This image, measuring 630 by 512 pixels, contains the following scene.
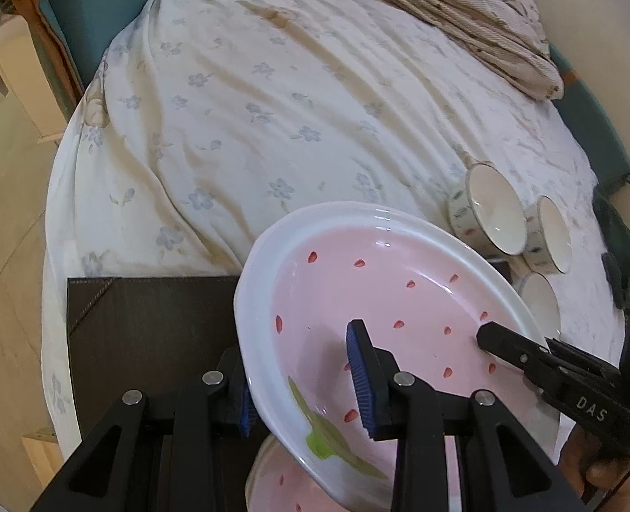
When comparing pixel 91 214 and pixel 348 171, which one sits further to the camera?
pixel 348 171

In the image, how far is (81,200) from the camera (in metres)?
0.173

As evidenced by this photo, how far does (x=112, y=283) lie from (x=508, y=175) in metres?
0.519

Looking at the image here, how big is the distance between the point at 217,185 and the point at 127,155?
0.095 metres

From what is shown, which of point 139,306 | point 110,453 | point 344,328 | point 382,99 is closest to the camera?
point 110,453

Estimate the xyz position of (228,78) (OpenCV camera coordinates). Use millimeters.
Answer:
(-97, -203, 255)

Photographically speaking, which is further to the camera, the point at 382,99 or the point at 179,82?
the point at 382,99

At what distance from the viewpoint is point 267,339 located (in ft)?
0.310

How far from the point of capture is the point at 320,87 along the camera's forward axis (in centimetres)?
29.0

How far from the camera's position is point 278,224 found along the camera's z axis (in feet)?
0.442

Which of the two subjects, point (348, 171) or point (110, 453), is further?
point (348, 171)

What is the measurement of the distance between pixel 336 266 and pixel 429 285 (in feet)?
0.226

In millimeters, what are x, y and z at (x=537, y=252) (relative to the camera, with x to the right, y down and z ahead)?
(293, -5, 275)

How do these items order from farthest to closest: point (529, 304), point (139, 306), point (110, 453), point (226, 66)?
point (226, 66), point (529, 304), point (139, 306), point (110, 453)

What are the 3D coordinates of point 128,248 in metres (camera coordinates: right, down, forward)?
(-0.148, -0.006, 0.183)

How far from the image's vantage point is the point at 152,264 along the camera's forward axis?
0.187 meters

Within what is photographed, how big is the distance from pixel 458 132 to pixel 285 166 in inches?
11.13

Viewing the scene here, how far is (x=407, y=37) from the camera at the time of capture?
16.61 inches

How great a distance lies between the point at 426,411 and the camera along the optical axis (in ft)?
0.206

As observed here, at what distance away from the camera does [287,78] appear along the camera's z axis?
0.279 meters

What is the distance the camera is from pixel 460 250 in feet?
0.579

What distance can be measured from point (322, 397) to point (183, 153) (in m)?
0.221

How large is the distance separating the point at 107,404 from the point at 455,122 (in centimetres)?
53.4
